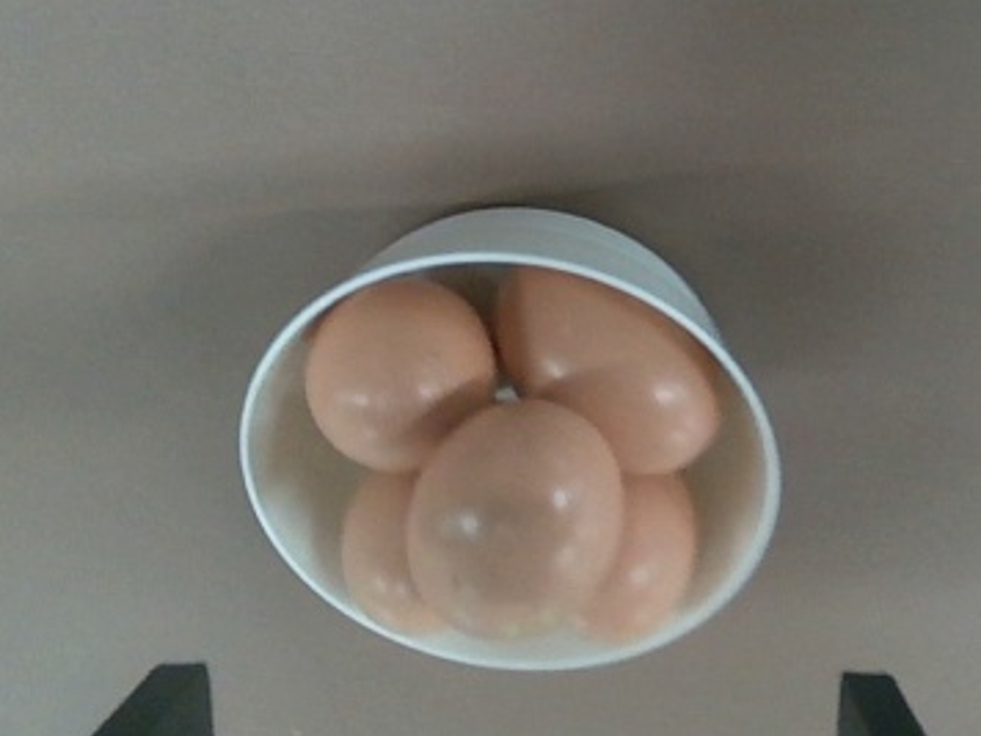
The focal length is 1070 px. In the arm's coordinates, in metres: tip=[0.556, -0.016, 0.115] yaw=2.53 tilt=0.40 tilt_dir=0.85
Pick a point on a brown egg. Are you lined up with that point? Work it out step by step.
Brown egg: at (516, 519)
Going straight down, the gripper lands at: (559, 482)
Error right in the image ≈ -0.008 m
Error up in the image ≈ -0.004 m
Image right, in the arm's axes = (cos(yaw), sin(yaw)) = (cos(2.53), sin(2.53)) = (-0.819, 0.574)
Image up, in the arm's axes = (-sin(yaw), cos(yaw)) = (-0.574, -0.819)
Move = error right × image right + error up × image up = -0.008 × (-0.819, 0.574) + (-0.004) × (-0.574, -0.819) = (0.009, -0.001) m
Target = tip + move = (0.556, -0.016) + (0.009, -0.001) = (0.565, -0.017) m
Distance to move = √(0.009² + (-0.001)²) = 0.009 m
Lined up (within 0.02 m)? 0.009 < 0.02, so yes
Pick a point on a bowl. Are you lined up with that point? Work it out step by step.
Bowl: at (301, 483)
Going straight down, the gripper lands at: (559, 482)
Error right in the image ≈ -0.065 m
Error up in the image ≈ -0.029 m
Image right, in the arm's axes = (cos(yaw), sin(yaw)) = (cos(2.53), sin(2.53)) = (-0.819, 0.574)
Image up, in the arm's axes = (-sin(yaw), cos(yaw)) = (-0.574, -0.819)
Move = error right × image right + error up × image up = -0.065 × (-0.819, 0.574) + (-0.029) × (-0.574, -0.819) = (0.070, -0.014) m
Target = tip + move = (0.556, -0.016) + (0.070, -0.014) = (0.626, -0.030) m
Distance to move = √(0.070² + (-0.014)²) = 0.071 m
Lined up (within 0.02 m)? 0.071 ≥ 0.02, so no
